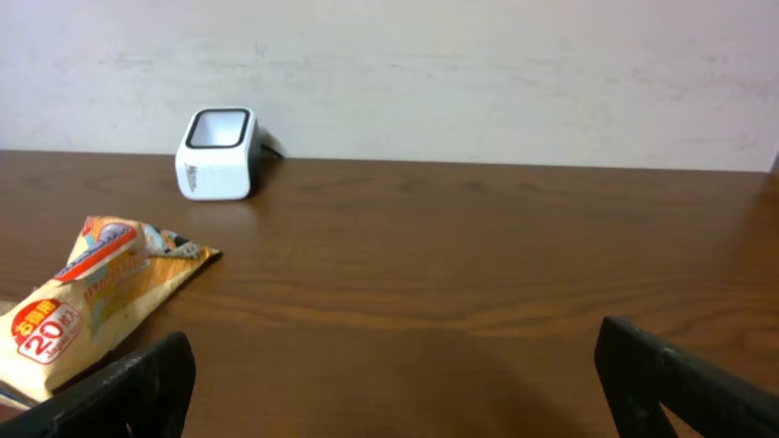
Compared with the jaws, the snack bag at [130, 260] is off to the left.
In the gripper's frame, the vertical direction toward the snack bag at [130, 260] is down.
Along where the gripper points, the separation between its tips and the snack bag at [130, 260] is 19 cm.
